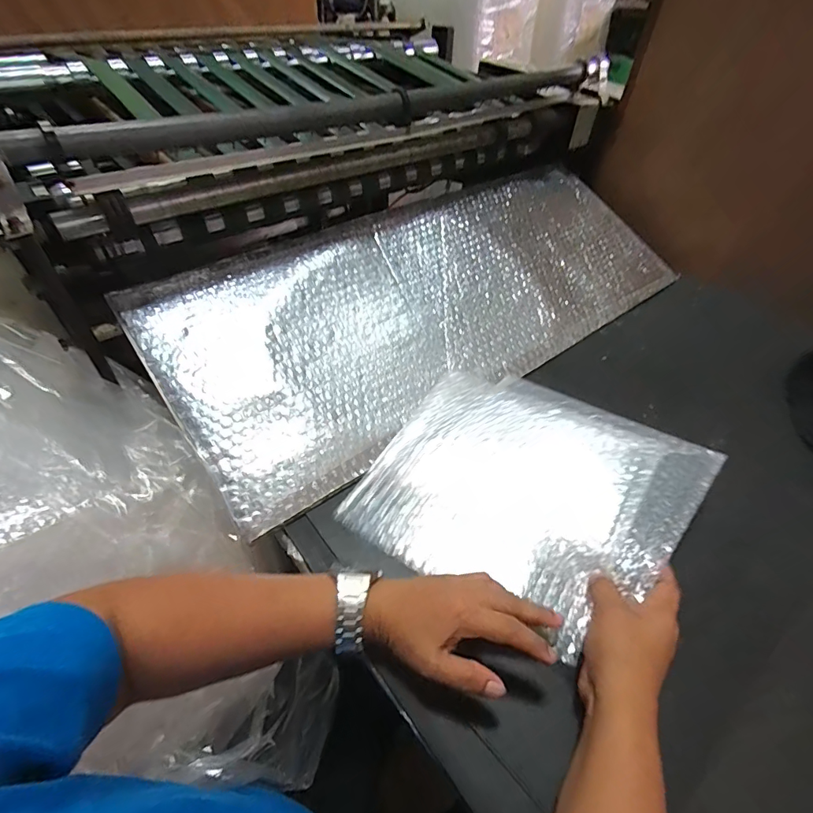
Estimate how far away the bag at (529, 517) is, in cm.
45.5
